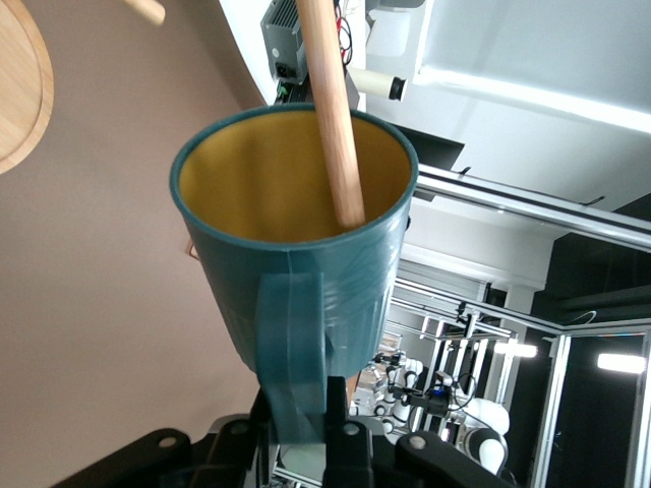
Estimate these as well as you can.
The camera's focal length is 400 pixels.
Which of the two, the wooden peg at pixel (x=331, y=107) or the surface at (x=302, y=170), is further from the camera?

the surface at (x=302, y=170)

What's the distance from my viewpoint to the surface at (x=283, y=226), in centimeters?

approximately 18.1 cm

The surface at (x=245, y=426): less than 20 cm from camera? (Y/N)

Y

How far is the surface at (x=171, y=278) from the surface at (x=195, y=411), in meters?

approximately 0.375 m

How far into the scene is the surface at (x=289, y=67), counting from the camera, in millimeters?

approximately 729 mm

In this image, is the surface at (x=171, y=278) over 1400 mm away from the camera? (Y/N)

N

